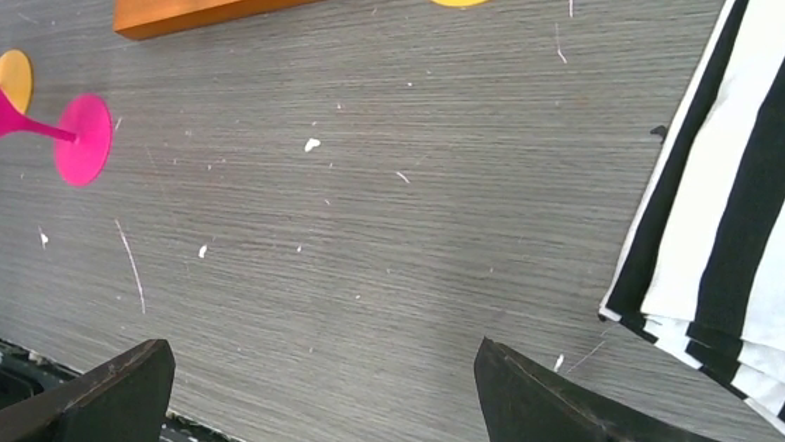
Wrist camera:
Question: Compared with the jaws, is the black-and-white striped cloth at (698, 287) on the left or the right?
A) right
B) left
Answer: A

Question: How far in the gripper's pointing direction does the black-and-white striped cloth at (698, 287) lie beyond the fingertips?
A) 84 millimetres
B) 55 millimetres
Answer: B

